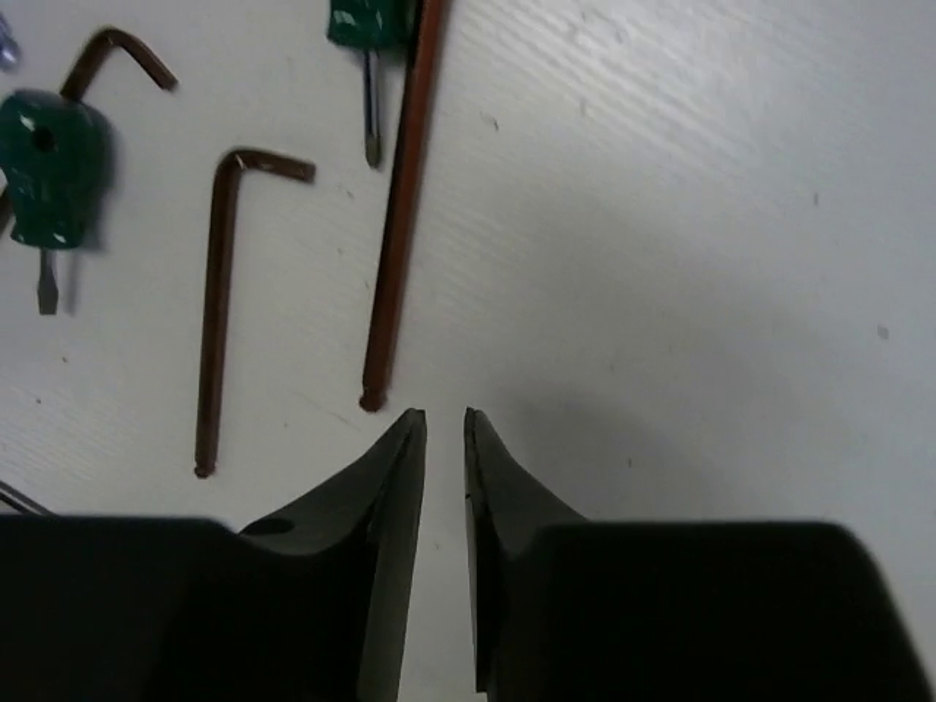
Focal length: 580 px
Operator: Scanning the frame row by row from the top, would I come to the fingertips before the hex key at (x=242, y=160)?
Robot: No.
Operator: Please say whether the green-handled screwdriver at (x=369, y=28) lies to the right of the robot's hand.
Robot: No.
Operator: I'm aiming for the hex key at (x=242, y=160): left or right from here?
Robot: I'm going with left.
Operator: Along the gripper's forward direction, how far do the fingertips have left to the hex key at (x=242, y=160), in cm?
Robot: The hex key at (x=242, y=160) is 12.0 cm ahead.
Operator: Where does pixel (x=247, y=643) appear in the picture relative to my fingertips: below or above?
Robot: Pixel (x=247, y=643) appears below the fingertips in the picture.
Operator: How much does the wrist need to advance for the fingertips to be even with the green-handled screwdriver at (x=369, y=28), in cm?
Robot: 11.5 cm more.
